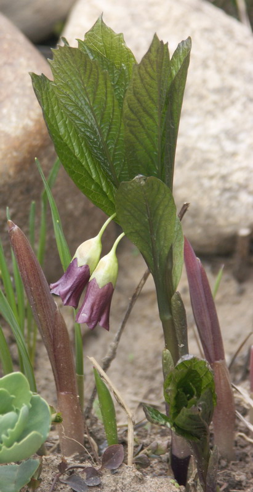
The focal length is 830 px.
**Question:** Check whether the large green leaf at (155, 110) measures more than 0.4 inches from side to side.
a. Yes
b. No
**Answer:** a

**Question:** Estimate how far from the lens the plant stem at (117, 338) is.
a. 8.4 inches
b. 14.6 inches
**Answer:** b

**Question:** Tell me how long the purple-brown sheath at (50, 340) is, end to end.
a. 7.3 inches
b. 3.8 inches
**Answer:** b

